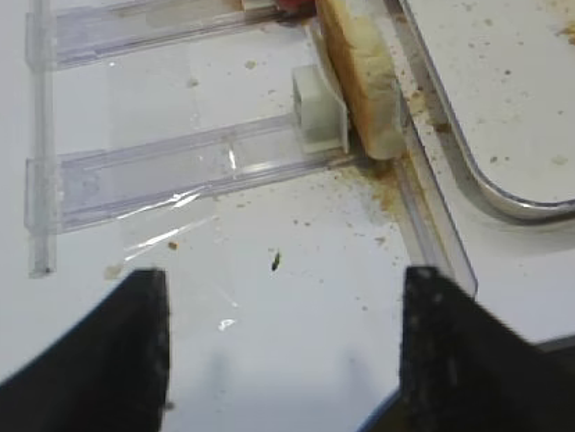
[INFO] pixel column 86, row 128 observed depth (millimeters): 345
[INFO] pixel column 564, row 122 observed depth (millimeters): 324
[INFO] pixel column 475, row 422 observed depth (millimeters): 86
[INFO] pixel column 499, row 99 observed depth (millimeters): 333
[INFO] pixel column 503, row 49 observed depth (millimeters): 347
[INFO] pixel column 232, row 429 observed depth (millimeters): 271
